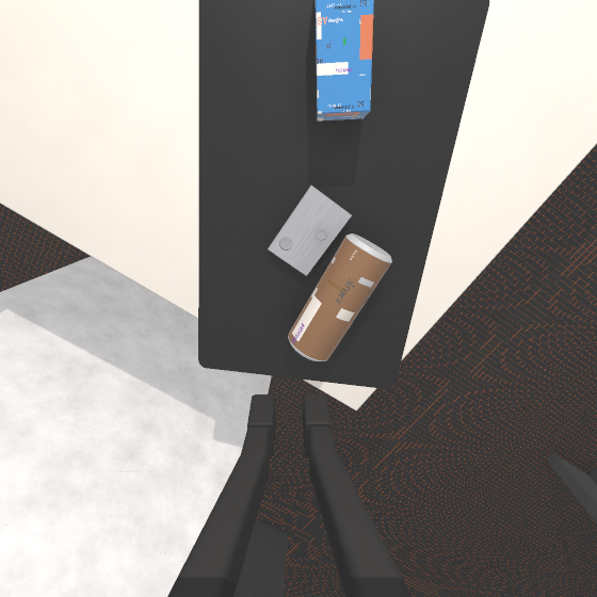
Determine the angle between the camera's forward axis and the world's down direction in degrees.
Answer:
21 degrees
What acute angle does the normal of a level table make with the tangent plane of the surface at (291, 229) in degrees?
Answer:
89 degrees
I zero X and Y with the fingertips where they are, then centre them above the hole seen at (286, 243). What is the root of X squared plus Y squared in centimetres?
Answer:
2.3cm
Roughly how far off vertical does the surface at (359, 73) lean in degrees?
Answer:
90 degrees
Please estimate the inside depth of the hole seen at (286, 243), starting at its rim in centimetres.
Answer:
0.5cm
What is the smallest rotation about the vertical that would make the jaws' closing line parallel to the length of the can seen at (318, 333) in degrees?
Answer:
63 degrees
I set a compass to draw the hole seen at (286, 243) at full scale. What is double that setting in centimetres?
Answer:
1.5cm
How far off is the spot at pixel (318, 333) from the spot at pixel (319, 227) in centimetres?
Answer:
10.9cm
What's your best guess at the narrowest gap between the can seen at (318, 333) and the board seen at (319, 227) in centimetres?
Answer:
0.9cm
